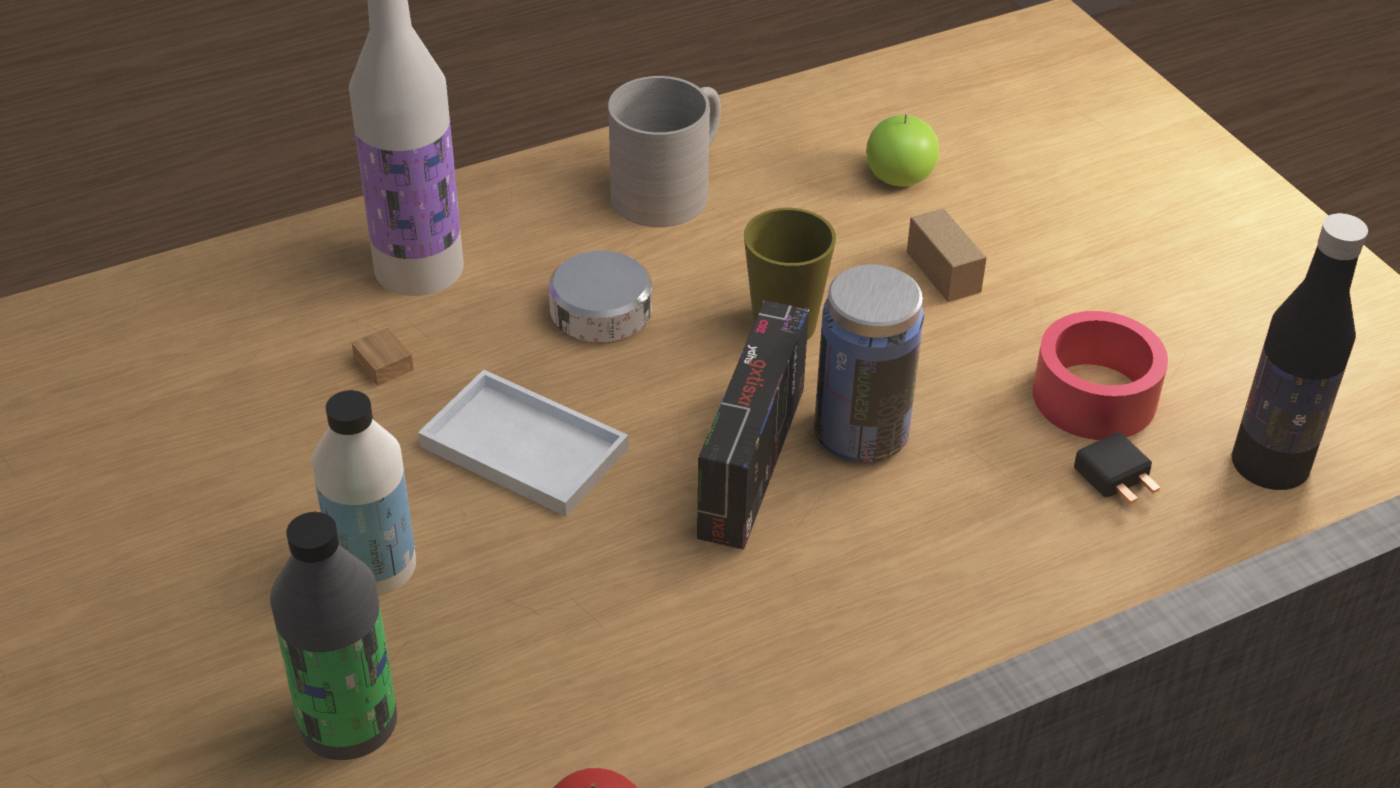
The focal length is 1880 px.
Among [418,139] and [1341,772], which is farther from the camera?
[418,139]

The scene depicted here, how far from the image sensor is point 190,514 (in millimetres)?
1399

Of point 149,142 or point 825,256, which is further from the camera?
point 149,142

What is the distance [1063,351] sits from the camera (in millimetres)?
1509

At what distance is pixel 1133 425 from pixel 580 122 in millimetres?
1877

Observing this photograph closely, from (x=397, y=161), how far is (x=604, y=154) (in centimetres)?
28.9

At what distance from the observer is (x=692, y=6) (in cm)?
346.2

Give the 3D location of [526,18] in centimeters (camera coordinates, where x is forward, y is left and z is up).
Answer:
(342.6, 31.6, 68.4)

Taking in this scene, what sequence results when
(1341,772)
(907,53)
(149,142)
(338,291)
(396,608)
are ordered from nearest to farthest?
1. (1341,772)
2. (396,608)
3. (338,291)
4. (907,53)
5. (149,142)

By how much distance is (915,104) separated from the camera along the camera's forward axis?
5.882 ft

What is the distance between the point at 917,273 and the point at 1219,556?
37.5 centimetres

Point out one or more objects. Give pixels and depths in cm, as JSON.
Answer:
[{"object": "can", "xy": [600, 296], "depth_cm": 153.1}]

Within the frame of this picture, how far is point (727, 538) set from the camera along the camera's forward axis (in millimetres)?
1376

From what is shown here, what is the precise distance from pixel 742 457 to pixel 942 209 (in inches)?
15.45

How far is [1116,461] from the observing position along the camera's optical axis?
1421mm

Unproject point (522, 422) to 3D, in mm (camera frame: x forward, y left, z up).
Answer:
(1469, 139, -22)

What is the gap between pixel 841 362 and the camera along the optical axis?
1.378 m

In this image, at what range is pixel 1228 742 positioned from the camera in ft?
2.396
